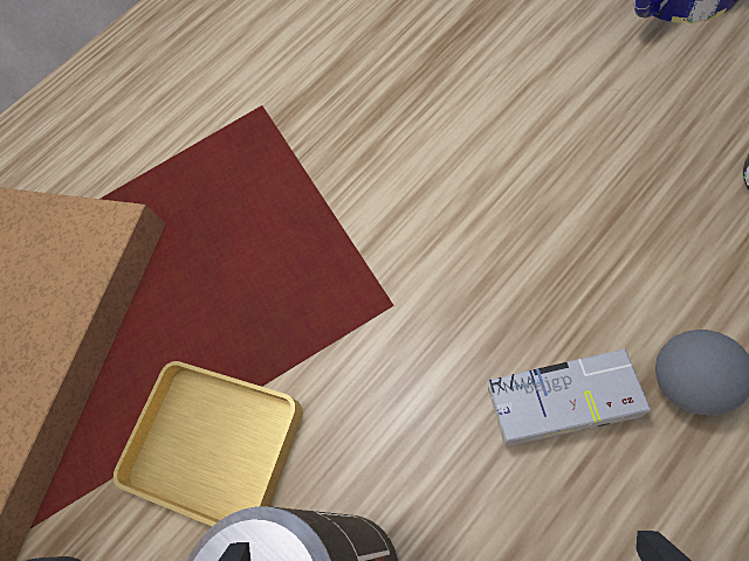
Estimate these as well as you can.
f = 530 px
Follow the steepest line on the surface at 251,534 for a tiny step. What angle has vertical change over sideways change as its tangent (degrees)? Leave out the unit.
0
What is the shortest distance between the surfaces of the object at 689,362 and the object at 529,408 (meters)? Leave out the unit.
0.009
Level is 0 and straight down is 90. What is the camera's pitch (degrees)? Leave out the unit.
63
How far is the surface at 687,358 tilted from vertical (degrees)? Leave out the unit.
54
